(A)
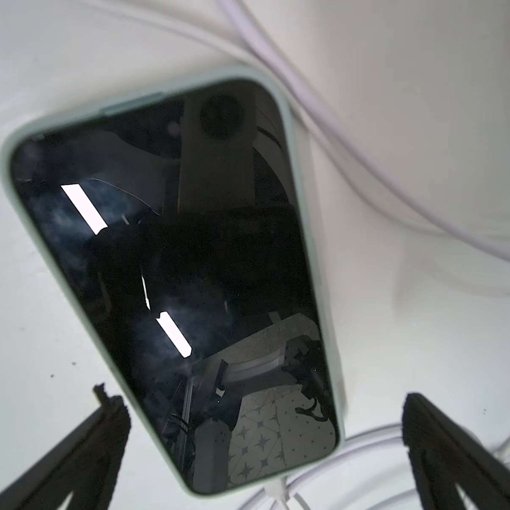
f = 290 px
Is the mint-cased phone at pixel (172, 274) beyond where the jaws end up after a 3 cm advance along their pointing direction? No.
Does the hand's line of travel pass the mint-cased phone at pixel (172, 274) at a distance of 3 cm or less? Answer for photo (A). No.
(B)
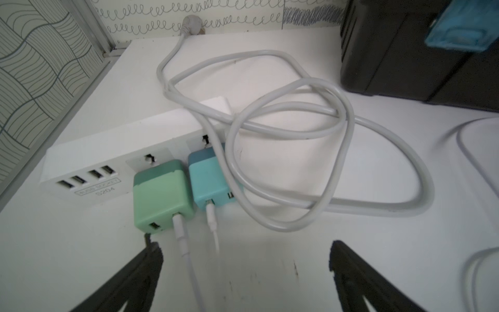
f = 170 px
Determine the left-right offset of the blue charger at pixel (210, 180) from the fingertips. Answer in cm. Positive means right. -3.1
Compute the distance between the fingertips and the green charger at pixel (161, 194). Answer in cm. 8.5
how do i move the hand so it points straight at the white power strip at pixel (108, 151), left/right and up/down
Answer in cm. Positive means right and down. [-11.4, -2.4]
